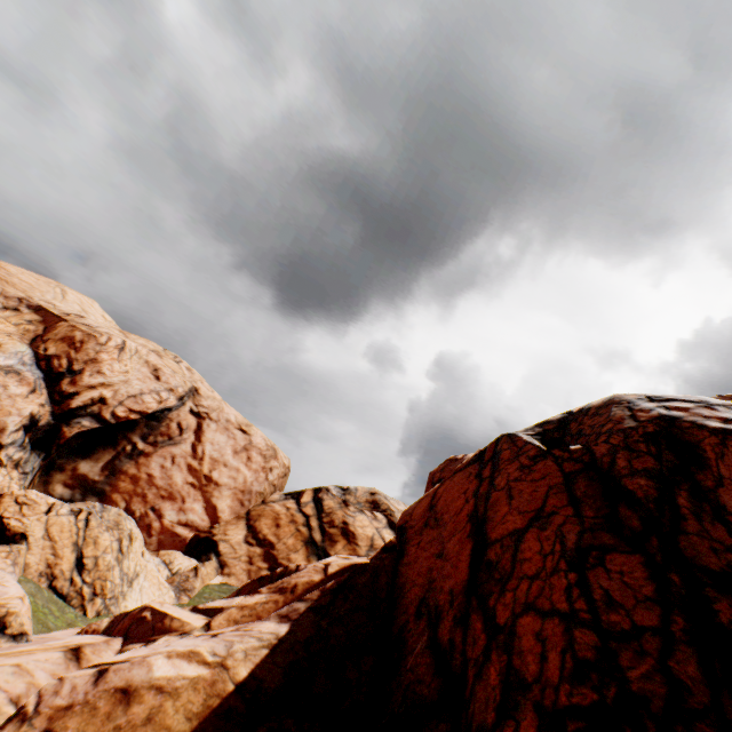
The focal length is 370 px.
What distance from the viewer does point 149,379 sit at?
35031 mm

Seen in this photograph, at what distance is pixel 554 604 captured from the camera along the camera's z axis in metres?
7.74

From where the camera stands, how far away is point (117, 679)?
8617 millimetres

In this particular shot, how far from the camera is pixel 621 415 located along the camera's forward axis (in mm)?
11727

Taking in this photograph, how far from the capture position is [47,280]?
135ft

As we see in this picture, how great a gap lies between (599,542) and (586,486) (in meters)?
1.80

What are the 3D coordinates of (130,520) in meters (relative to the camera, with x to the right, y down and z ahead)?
(-16.25, 10.71, 25.30)

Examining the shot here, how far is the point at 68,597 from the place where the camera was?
19.3 metres

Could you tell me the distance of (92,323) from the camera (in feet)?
115

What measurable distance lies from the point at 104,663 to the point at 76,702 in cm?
136

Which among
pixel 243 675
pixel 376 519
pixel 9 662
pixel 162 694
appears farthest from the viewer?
pixel 376 519

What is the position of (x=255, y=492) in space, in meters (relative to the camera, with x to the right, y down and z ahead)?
(-12.10, 13.86, 40.12)

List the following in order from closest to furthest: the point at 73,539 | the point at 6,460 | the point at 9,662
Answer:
1. the point at 9,662
2. the point at 73,539
3. the point at 6,460

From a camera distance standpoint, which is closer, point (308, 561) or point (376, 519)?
point (308, 561)

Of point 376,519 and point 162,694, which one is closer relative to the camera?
point 162,694

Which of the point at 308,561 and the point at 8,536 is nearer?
the point at 8,536

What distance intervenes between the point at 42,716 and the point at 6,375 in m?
29.5

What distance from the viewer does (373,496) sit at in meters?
46.4

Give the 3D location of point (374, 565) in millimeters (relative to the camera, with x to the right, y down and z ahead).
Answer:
(319, 7426, 13617)

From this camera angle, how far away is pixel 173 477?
3519 centimetres

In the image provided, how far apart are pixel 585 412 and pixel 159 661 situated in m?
15.4

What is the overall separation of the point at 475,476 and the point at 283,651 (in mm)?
8397

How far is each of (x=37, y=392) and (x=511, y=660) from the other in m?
36.1
